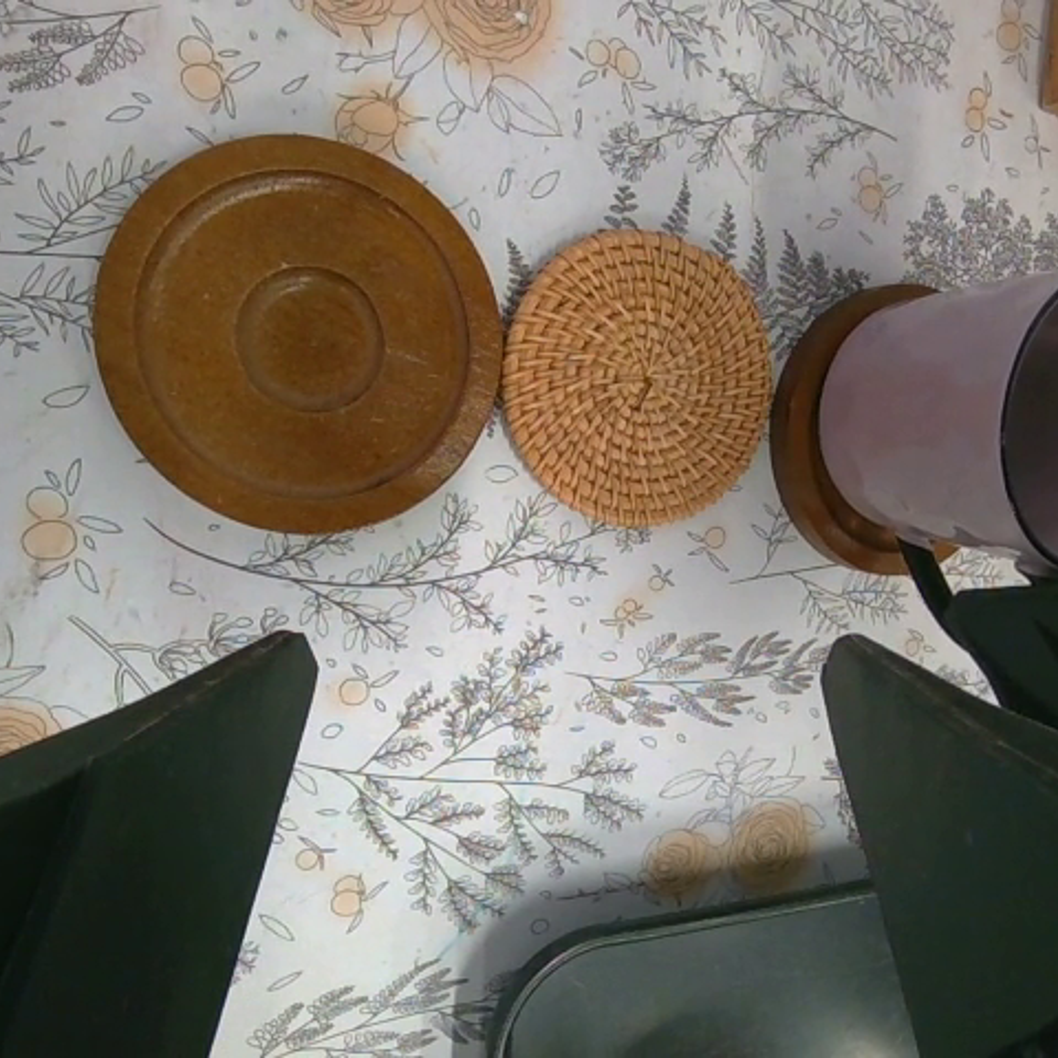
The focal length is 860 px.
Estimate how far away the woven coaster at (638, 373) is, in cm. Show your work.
Actual span ~ 9.5 cm
Opposite edges: (637, 232), (637, 525)
Span in pixels = 525 - 232 = 293 px
Depth = focal length * actual span / span in pixels = 860 * 9.5 / 293 = 27.9 cm
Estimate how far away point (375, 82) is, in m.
0.246
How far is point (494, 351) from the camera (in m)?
0.258
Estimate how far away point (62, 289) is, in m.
0.222
